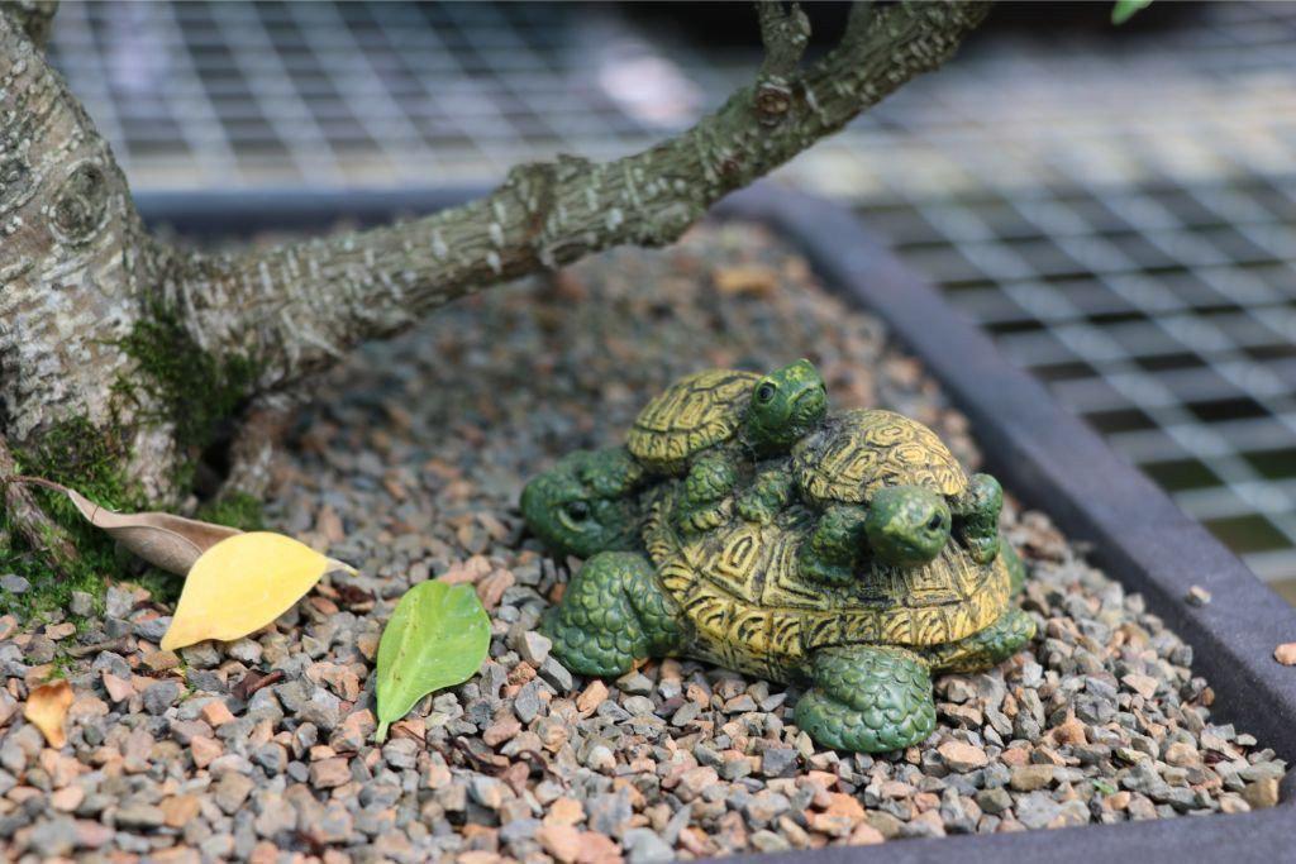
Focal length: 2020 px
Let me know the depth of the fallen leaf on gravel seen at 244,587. 30 cm.
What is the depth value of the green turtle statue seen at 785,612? Roughly 30 cm from the viewpoint.
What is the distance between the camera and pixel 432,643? Roughly 30 cm from the viewpoint.
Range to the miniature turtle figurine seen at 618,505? 33 cm.
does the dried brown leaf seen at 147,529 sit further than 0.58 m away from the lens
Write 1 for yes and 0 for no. 0
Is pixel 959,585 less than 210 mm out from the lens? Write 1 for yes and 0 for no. 0
